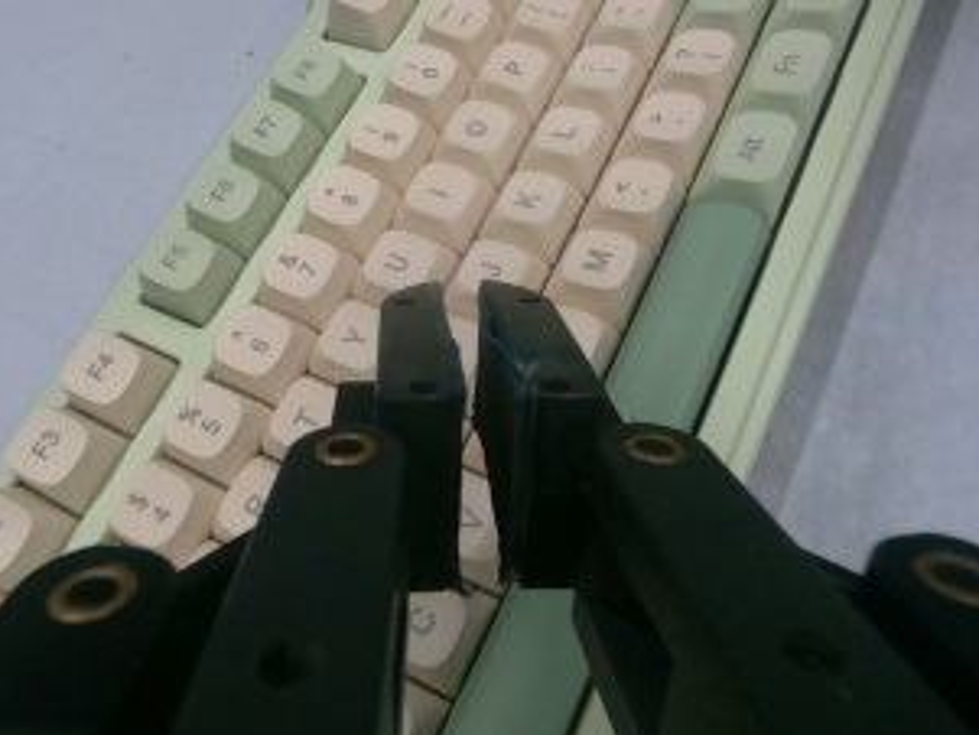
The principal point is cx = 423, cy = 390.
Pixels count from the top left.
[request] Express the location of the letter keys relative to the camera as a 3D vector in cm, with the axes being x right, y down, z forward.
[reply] [0.4, -3.9, 15.1]
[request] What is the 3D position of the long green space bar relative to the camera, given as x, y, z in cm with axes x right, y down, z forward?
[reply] [4.8, -1.3, 13.1]
